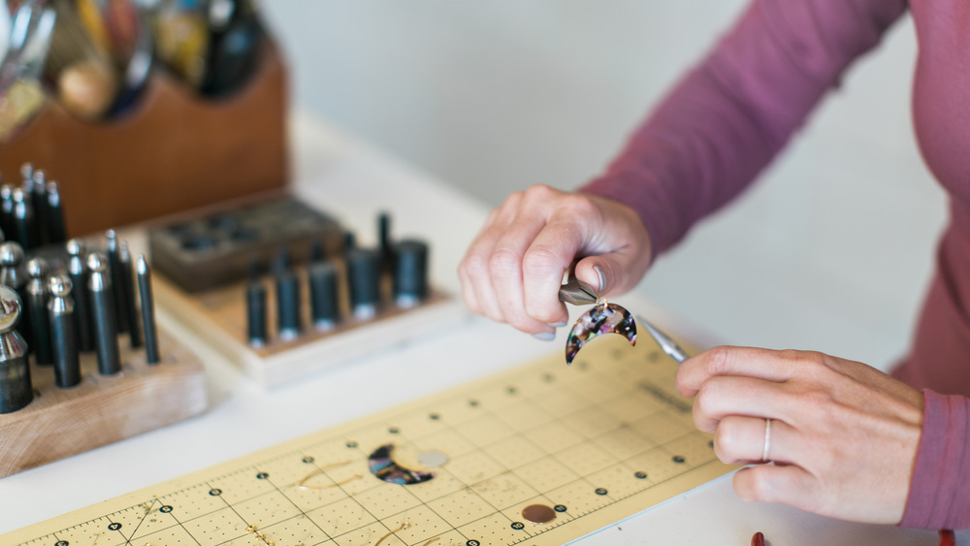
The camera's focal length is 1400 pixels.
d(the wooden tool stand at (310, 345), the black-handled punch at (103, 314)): 0.132 m.
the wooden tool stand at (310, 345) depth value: 0.789 m.
